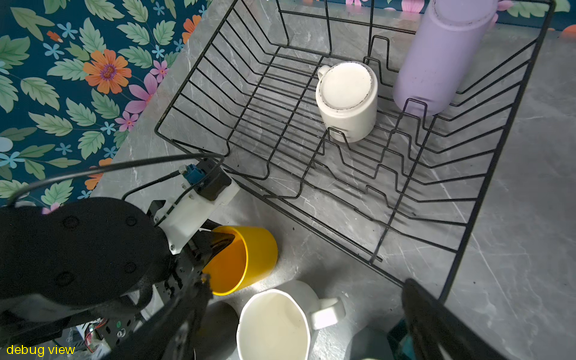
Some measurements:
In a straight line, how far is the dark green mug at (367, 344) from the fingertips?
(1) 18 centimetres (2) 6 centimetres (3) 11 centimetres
(1) 18 centimetres
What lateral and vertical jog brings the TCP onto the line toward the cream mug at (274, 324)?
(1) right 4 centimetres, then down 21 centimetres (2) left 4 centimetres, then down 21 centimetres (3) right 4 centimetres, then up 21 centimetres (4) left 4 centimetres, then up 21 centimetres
(2) left 4 centimetres, then down 21 centimetres
